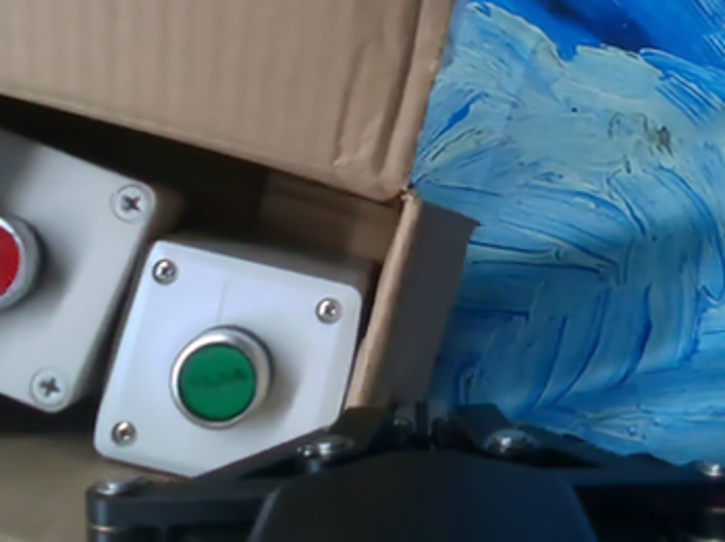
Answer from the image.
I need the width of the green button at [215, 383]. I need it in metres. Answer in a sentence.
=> The real width of the green button at [215, 383] is roughly 0.023 m.
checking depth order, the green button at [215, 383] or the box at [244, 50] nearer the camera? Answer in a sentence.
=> Comparing the green button at [215, 383] and the box at [244, 50], the smaller distance from the camera belongs to the box.
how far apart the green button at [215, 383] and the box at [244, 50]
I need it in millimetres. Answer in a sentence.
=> distance from the green button at [215, 383] to the box at [244, 50] is roughly 115 mm
